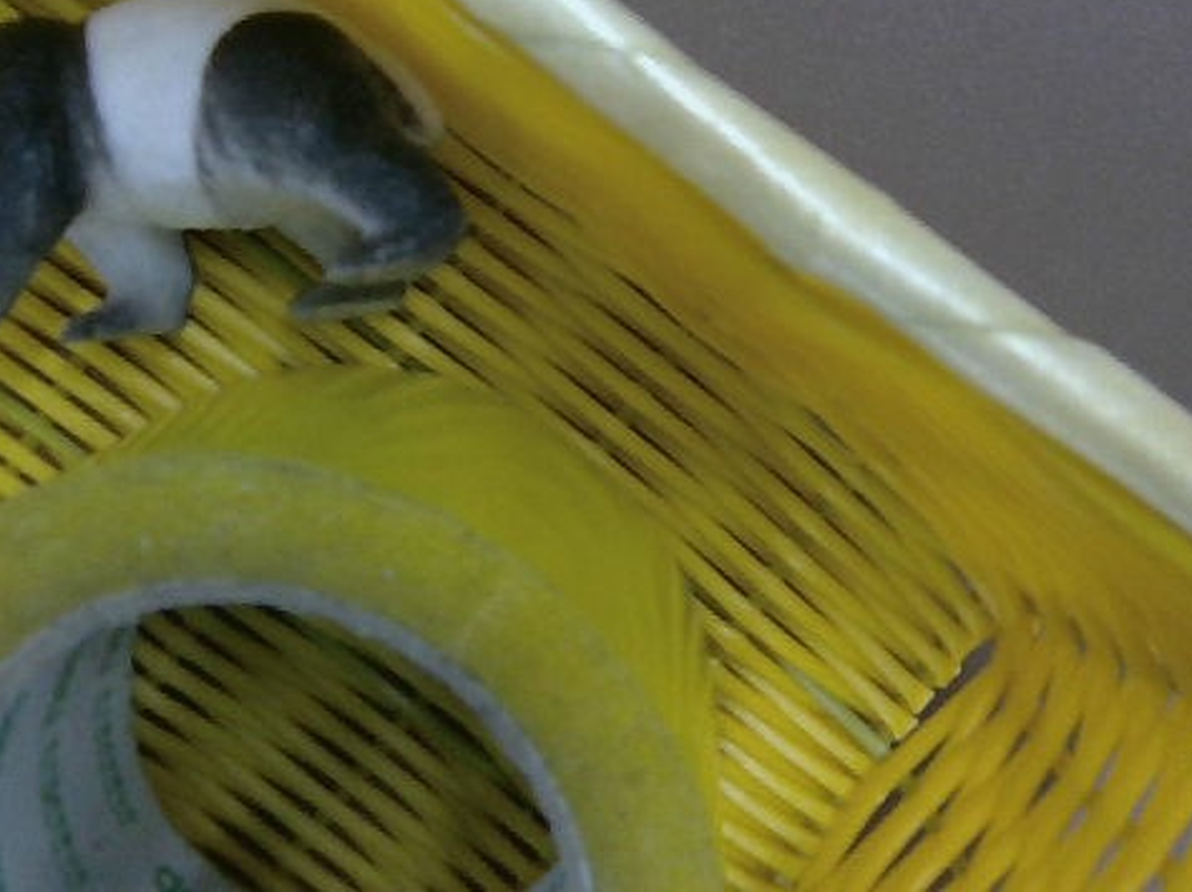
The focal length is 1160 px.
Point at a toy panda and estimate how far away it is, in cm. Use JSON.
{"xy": [197, 106], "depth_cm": 14.3}
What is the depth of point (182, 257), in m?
0.166
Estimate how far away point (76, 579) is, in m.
0.132
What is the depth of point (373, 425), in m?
0.149
